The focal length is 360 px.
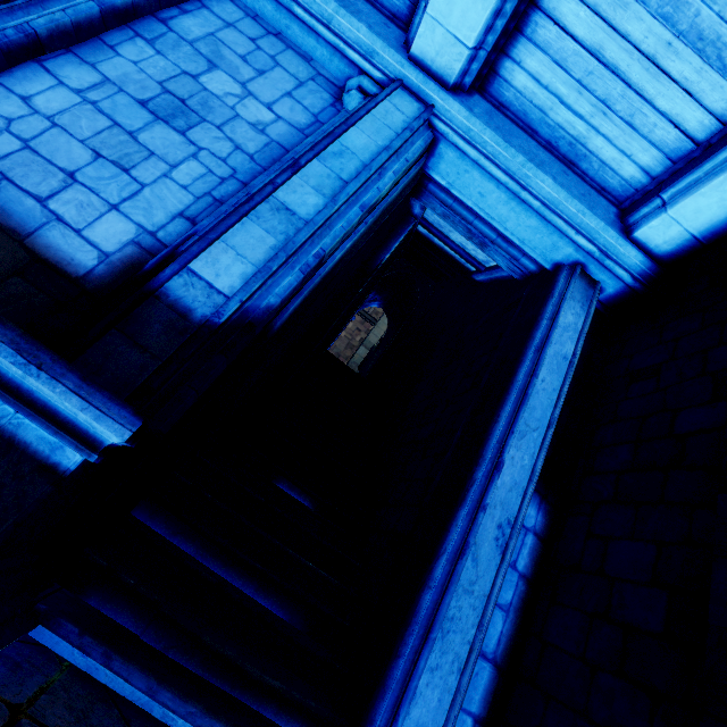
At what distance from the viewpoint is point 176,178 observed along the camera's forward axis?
130 inches

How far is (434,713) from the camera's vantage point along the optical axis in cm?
249

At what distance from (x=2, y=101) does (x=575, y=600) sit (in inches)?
251

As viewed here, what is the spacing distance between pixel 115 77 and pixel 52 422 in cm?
346

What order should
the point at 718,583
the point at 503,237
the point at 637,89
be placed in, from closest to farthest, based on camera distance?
the point at 718,583 → the point at 637,89 → the point at 503,237

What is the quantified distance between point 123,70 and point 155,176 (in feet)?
4.12

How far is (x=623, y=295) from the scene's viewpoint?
182 inches

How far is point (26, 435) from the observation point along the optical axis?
6.12ft

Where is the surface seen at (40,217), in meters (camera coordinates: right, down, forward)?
(-2.49, -1.13, 2.80)

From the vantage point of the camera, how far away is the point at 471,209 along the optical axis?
502 centimetres

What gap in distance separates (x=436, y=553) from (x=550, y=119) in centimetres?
490

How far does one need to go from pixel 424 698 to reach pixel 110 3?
21.2 ft

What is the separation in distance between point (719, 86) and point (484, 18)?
231cm

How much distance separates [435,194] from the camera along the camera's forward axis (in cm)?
529

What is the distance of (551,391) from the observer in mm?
3795

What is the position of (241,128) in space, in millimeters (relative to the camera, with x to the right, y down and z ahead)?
(-1251, -2402, 3723)

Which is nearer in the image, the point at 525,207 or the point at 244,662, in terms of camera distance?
the point at 244,662

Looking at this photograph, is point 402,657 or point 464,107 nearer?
point 402,657

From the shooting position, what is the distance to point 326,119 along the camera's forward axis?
4168 mm

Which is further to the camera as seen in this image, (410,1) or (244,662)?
(410,1)

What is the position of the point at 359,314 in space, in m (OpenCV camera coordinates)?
(-0.24, -2.98, 21.91)

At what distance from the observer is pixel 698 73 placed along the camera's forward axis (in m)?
3.43

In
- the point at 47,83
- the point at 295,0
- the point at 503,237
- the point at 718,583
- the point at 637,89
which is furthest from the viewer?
the point at 503,237
